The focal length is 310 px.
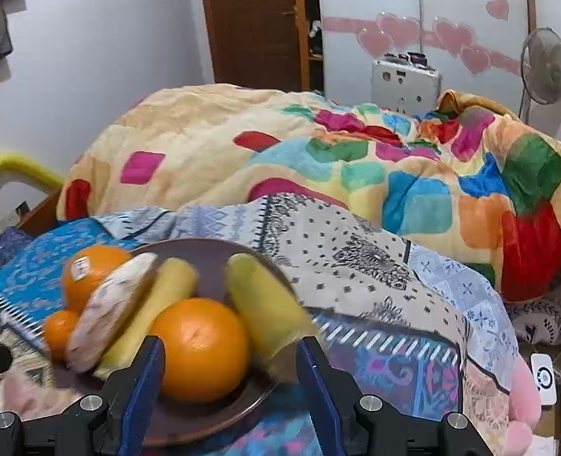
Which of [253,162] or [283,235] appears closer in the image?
[283,235]

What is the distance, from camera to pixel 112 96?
1484 millimetres

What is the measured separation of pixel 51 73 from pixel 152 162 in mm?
1141

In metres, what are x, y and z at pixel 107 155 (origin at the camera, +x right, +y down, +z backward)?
(-0.392, -0.182, -0.621)

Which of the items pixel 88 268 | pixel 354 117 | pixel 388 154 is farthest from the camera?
pixel 354 117

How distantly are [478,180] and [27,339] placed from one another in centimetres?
74.6

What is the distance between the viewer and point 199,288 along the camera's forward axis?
0.244m

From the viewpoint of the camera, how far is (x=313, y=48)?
1733 mm

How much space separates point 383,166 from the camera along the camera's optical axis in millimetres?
503

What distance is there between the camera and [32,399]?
126mm

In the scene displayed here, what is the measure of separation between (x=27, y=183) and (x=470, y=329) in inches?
61.52

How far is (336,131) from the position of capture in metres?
0.763

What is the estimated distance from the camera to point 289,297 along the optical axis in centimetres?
17.7

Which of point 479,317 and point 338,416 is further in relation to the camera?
point 479,317

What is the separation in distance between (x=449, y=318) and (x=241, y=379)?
18.2 cm

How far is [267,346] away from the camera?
0.488ft

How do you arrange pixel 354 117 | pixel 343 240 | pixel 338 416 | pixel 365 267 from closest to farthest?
pixel 338 416
pixel 365 267
pixel 343 240
pixel 354 117

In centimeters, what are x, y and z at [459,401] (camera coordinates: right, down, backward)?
(13.1, 11.1, -16.3)

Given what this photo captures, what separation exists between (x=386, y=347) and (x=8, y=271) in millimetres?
432

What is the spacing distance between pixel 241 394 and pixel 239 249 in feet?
0.447

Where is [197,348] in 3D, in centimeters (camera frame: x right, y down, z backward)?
(-4.3, 6.3, -14.8)

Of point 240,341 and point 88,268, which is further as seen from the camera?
point 88,268

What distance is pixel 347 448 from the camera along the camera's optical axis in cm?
6.0
